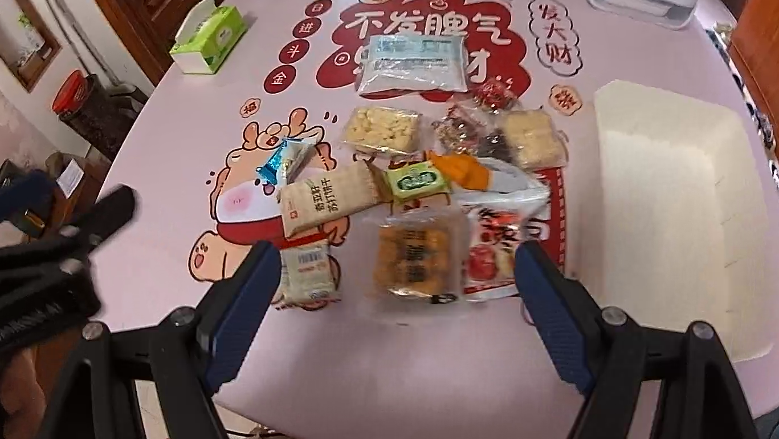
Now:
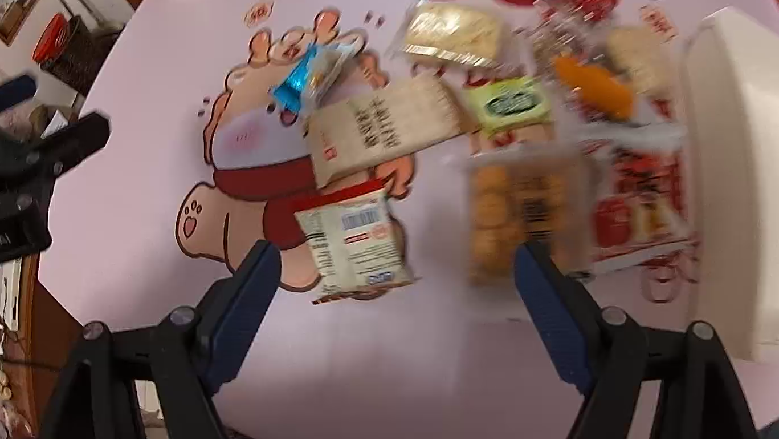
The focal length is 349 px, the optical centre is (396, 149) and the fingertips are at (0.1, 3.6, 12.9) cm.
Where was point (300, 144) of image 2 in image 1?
[275, 208]
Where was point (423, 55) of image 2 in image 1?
[357, 147]
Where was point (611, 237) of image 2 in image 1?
[481, 273]
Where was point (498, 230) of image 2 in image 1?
[391, 265]
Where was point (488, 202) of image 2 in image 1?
[386, 247]
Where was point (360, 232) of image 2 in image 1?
[309, 265]
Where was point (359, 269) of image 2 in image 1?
[306, 289]
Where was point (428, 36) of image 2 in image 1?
[361, 133]
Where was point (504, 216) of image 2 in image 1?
[395, 256]
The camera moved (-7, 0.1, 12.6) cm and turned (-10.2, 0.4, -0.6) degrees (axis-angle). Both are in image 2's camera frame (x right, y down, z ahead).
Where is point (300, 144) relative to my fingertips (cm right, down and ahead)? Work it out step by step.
In image 1: (275, 208)
Lens distortion: too large to triangulate
Depth ≈ 28.4 cm
Right of the camera ≈ -8.1 cm
Down from the camera ≈ -0.4 cm
From the fingertips = (right, down, depth) - fingertips = (-8.1, -0.4, 28.4) - (0.1, 3.6, 12.9) = (-8.2, -4.0, 15.5) cm
Between the fingers? no
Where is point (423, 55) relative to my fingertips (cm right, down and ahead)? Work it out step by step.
In image 1: (357, 147)
Lens distortion: small
Corrected for the turn = (357, 147) rotated by (10.2, -0.4, 0.6) degrees = (354, 84)
Shift in x = 354 - 423 = -69 px
Pixels from centre = 354 - 396 = -42 px
Depth = (focal length * move right - pixels from centre * move ahead) / shift = (349 * (-7) - (-42) * 12.6) / (-69) = (-2443 - (-529.2)) / (-69) = -1913.8 / (-69) = 27.7 cm
Right of the camera ≈ 2.1 cm
Down from the camera ≈ -7.7 cm
From the fingertips = (right, down, depth) - fingertips = (2.1, -7.7, 27.7) - (0.1, 3.6, 12.9) = (2.0, -11.3, 14.8) cm
Between the fingers? no
